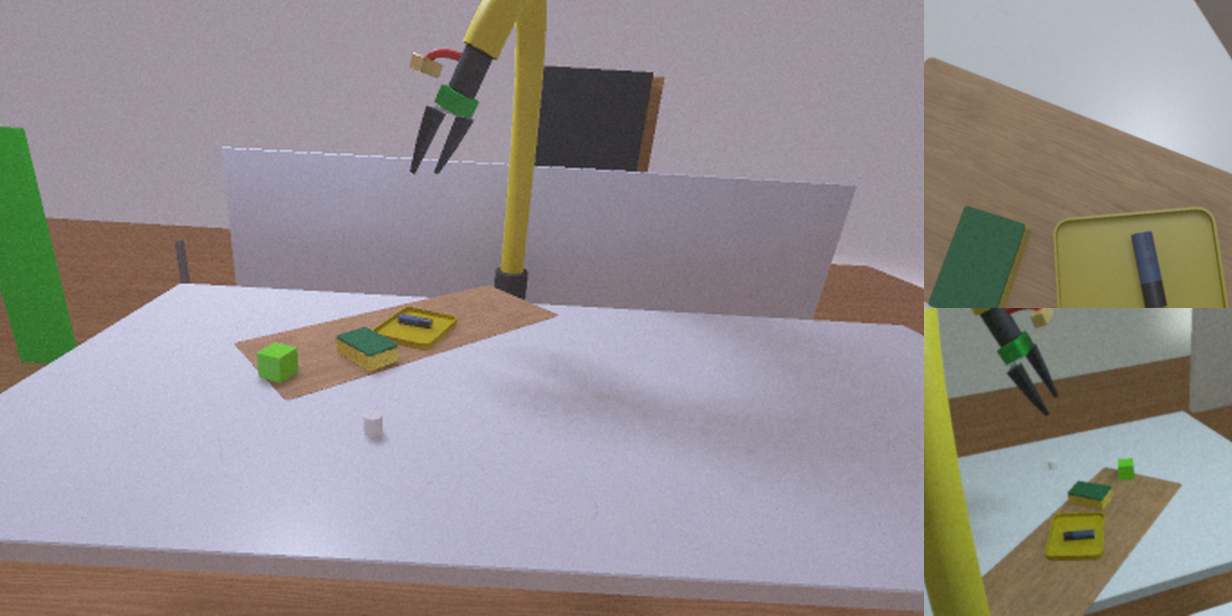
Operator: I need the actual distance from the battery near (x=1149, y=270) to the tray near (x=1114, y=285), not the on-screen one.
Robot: 4.1 cm
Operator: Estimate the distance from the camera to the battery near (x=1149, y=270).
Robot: About 43.4 cm from the camera.
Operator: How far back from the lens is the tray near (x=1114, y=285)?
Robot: 45.3 cm, roughly.
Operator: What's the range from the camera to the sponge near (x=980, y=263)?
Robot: Maybe 43.9 cm.
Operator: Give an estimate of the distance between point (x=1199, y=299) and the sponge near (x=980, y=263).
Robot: approx 21.0 cm
